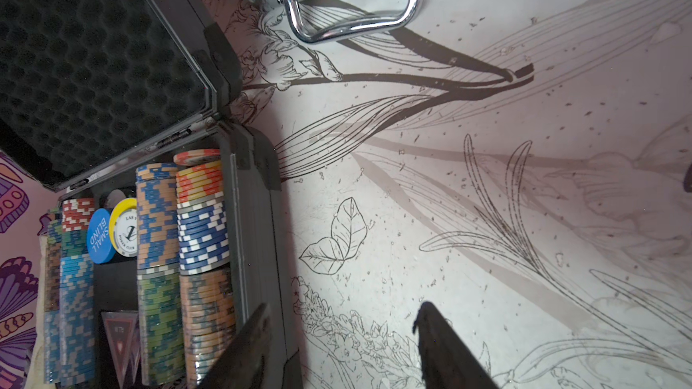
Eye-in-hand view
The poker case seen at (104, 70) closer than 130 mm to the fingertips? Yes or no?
no
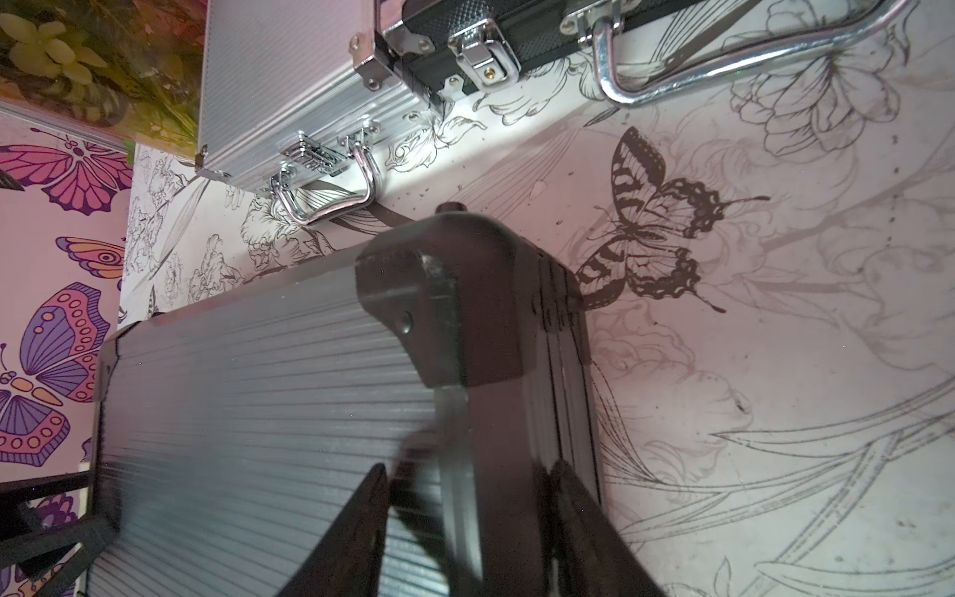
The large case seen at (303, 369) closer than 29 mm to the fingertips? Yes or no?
no
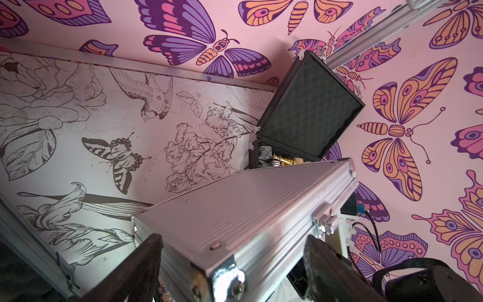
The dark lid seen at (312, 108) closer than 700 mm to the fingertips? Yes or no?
yes
